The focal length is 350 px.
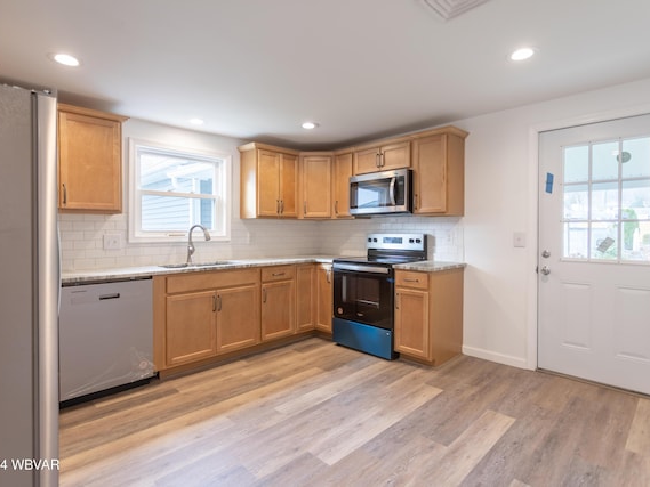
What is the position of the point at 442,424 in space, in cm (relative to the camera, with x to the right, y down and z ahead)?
(74, 114, 222)

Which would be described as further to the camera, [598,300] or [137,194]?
[137,194]

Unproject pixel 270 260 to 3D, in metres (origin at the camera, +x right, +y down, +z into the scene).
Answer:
(-0.59, 0.18, 3.84)

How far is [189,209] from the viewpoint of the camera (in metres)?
3.80

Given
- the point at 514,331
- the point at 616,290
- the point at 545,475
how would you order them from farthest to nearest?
1. the point at 514,331
2. the point at 616,290
3. the point at 545,475

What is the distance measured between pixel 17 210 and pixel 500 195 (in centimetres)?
332

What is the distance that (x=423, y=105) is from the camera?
303 cm

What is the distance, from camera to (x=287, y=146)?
4.52 meters

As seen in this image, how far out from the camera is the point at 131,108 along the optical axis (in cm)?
308

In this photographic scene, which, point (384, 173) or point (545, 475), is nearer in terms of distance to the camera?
point (545, 475)

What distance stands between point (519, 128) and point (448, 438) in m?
2.58

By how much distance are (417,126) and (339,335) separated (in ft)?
7.66

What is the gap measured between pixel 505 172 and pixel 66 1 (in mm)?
3248

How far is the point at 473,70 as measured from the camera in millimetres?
2349

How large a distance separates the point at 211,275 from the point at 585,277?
312 centimetres

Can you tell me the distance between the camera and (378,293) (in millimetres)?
3429

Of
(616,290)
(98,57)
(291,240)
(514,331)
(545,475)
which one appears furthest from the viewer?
(291,240)

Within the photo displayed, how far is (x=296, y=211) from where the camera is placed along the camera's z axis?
14.1 feet

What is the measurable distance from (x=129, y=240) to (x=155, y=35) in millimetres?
1954

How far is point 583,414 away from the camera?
90.5 inches

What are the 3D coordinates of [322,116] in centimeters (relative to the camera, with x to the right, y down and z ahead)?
(-2, -120, 333)

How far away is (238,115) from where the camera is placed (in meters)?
3.28
